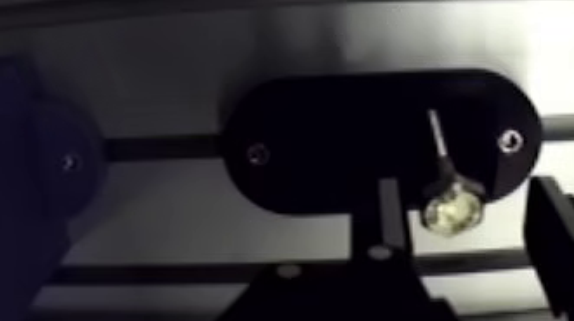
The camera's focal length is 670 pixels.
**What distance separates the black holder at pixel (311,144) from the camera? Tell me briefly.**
Somewhere near 8 inches.

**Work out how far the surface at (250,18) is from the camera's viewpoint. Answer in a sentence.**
The surface at (250,18) sits about 8 inches away.

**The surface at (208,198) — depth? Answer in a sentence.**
The camera is 9 inches from the surface at (208,198).

